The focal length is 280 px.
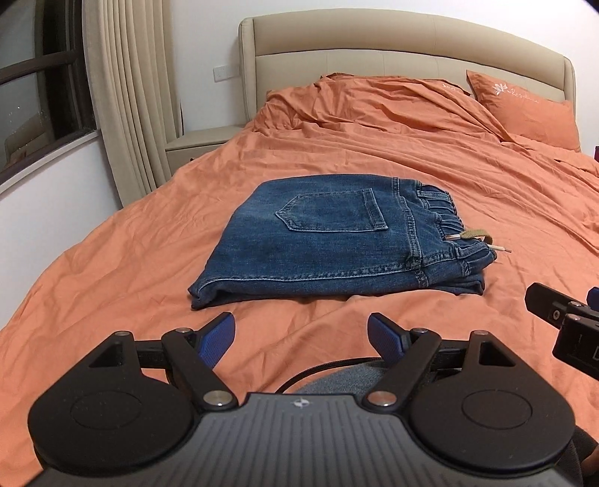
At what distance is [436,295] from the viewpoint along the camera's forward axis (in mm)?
287

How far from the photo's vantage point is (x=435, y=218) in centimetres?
35.5

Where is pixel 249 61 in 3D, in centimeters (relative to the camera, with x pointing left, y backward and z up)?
(26.4, -120.5, 100.4)

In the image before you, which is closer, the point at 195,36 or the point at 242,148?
the point at 242,148

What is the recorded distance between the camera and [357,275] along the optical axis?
11.70 inches

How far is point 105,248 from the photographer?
1.214ft

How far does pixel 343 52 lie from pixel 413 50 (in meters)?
0.37

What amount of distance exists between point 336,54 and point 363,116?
0.55 meters

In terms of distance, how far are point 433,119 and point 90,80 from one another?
158.7 cm

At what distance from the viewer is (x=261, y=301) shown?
29.5 centimetres

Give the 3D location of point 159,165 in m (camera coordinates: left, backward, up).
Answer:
(0.720, -1.253, 0.440)

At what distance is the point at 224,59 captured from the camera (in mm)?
1316

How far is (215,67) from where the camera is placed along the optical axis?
4.432ft

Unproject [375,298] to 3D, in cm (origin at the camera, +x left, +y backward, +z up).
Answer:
(-8.0, -28.1, -5.0)

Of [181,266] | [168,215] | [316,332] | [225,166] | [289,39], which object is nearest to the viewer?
[316,332]

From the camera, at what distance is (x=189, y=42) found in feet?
4.09

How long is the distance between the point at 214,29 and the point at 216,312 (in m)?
1.70

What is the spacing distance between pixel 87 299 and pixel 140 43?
1.36 metres

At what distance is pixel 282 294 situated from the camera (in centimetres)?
29.6

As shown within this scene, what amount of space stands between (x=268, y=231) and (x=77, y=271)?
0.31 m

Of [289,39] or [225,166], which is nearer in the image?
[225,166]

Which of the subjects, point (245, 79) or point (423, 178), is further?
point (245, 79)

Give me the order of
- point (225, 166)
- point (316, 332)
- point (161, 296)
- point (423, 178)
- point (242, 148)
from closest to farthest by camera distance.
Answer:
point (316, 332)
point (161, 296)
point (423, 178)
point (225, 166)
point (242, 148)
